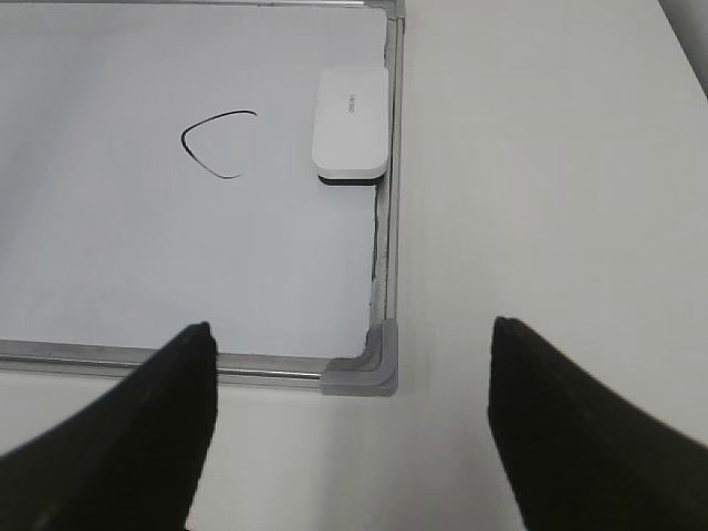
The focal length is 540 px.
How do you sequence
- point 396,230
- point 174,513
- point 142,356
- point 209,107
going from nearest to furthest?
1. point 174,513
2. point 142,356
3. point 396,230
4. point 209,107

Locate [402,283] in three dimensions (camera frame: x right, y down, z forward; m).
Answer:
(0.033, 0.028, 0.393)

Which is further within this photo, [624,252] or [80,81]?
[80,81]

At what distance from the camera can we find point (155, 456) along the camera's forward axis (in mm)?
85

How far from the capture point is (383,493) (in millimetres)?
311

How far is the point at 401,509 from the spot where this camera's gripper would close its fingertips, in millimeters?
223

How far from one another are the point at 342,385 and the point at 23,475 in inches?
11.04

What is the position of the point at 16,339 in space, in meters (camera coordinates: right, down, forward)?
(-0.231, 0.063, 0.371)

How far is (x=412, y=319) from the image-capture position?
376mm

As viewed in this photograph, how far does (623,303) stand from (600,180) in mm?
115

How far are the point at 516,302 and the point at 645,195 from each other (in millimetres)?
152

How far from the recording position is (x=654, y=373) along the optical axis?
0.348 m

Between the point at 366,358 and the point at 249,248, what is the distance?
128mm

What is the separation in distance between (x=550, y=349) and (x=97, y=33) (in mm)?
618

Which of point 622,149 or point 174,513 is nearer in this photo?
point 174,513

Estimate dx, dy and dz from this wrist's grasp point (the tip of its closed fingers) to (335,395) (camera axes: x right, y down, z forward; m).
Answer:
(-0.012, 0.070, 0.224)

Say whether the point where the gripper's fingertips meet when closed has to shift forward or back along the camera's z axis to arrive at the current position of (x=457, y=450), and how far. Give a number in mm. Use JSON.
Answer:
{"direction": "forward", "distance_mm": 202}

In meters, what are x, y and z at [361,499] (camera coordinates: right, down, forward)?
(0.003, 0.144, 0.310)

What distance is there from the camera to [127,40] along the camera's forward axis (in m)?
0.571

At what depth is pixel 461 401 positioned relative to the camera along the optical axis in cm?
34.1

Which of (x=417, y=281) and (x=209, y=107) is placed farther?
(x=209, y=107)

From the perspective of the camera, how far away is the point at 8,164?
1.537 feet

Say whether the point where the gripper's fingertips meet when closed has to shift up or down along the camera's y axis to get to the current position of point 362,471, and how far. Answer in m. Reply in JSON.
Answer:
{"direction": "down", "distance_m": 0.107}

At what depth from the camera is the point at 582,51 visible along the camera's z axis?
545 millimetres

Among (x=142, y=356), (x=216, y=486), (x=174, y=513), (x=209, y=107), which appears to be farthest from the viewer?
(x=209, y=107)

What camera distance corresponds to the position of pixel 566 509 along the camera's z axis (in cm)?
8.6

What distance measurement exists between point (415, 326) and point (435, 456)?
0.279ft
